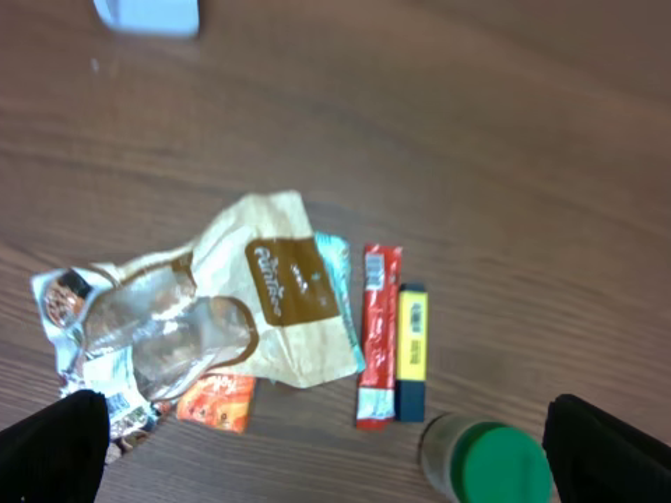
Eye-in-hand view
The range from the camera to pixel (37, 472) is 7.3 cm.
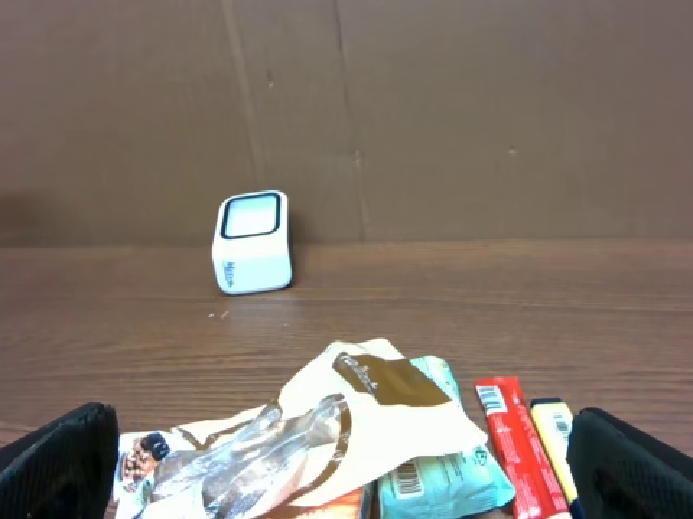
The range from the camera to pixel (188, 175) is 70.1 cm.
